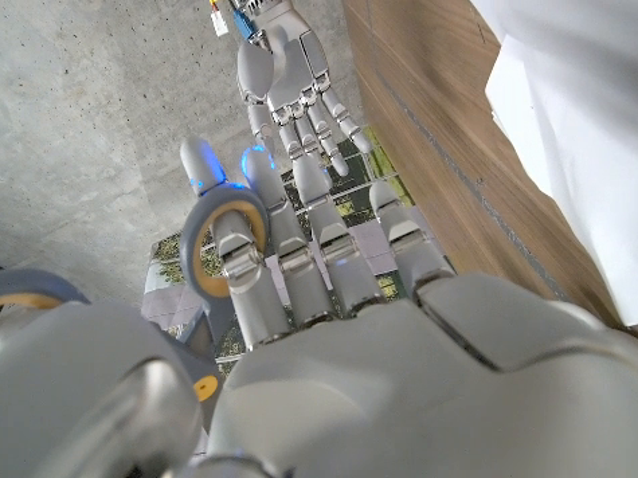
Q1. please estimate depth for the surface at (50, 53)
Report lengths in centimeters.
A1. 68.3 cm.

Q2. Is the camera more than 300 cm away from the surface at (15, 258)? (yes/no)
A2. No.

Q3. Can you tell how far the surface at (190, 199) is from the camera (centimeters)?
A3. 110.2 cm.

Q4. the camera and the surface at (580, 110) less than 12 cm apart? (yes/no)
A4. No.

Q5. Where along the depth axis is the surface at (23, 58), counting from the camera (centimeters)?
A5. 67.3 cm.

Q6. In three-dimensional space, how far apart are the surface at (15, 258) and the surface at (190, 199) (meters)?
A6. 0.766 m.

